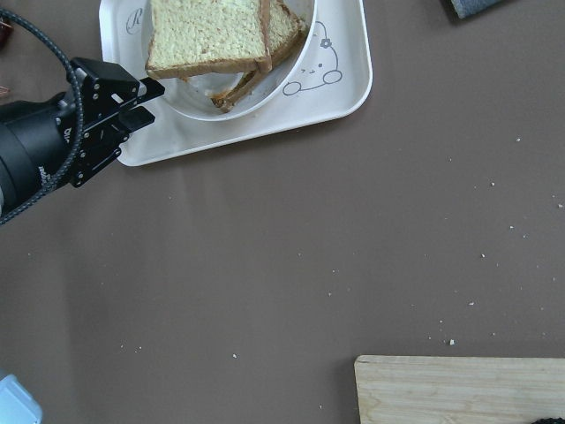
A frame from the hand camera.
Query: Give me the range from the camera to the point at (x=220, y=291). Answer in a sentence.
Result: The estimated depth of the point at (x=220, y=291) from the camera is 0.427m.
Query: How distant is the point at (x=224, y=134) from the point at (x=455, y=410)? Answer in a sentence.
Result: The segment joining the point at (x=455, y=410) and the point at (x=224, y=134) has a length of 0.325m.
Query: Which has the lower depth value, the point at (x=319, y=256) or the point at (x=541, y=238)? Answer in a sentence.
Result: Depth-wise, of the point at (x=319, y=256) and the point at (x=541, y=238), the nearer is the point at (x=541, y=238).
Query: Which of the point at (x=455, y=410) and the point at (x=281, y=32) is at the greater distance from the camera? Answer in a sentence.
Result: Between the point at (x=455, y=410) and the point at (x=281, y=32), the object deeper in the scene is the point at (x=281, y=32).
